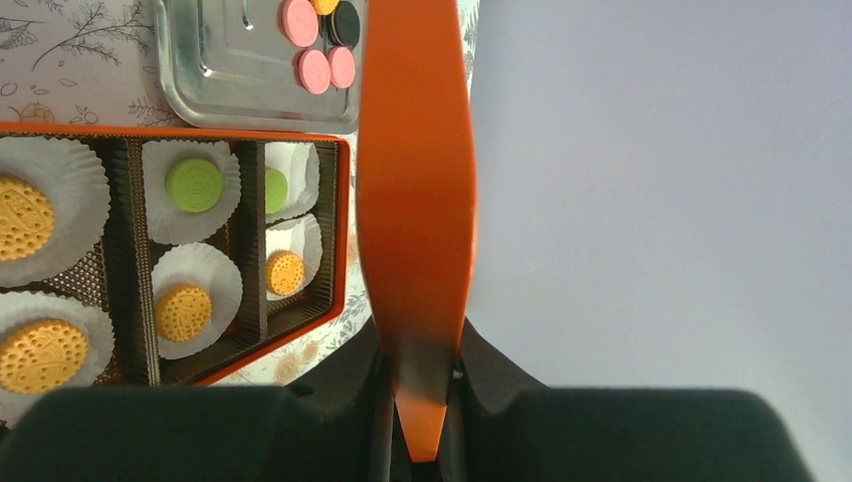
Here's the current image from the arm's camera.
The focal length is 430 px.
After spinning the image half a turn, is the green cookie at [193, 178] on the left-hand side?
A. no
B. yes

A. no

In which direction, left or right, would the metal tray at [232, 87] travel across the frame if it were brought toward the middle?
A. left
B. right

B. right

